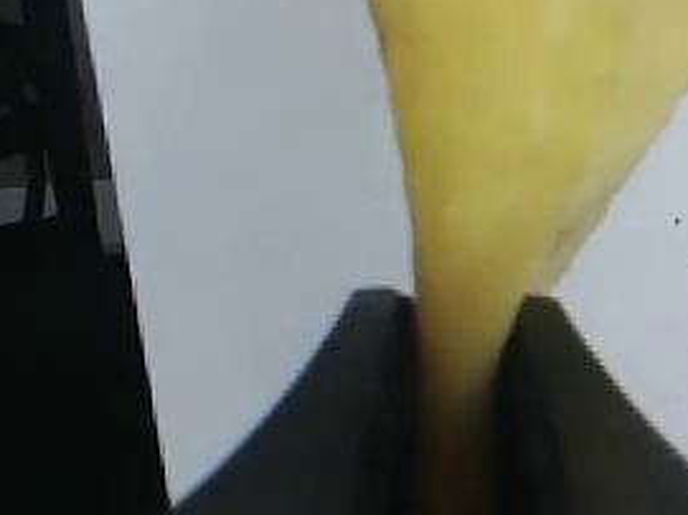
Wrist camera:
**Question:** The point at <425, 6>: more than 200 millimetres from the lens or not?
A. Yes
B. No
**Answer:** B

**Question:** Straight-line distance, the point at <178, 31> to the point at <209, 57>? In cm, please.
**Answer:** 1.4 centimetres

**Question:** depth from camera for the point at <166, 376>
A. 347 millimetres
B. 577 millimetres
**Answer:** A

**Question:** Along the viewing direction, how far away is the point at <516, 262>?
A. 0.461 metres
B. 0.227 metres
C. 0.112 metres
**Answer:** C

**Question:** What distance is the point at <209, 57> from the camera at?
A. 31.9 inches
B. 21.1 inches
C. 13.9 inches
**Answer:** C

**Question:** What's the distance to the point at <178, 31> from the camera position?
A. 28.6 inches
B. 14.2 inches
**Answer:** B

